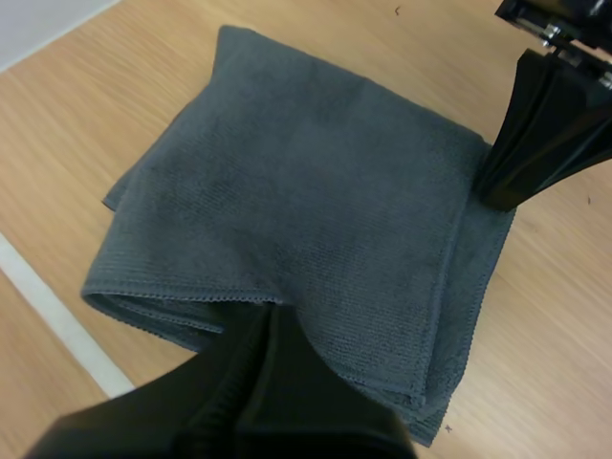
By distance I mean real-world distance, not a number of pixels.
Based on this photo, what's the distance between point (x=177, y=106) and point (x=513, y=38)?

26.3 centimetres

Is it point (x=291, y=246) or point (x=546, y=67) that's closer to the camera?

point (x=546, y=67)

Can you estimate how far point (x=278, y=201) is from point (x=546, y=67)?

14.3 centimetres

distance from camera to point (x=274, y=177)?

21.5 centimetres

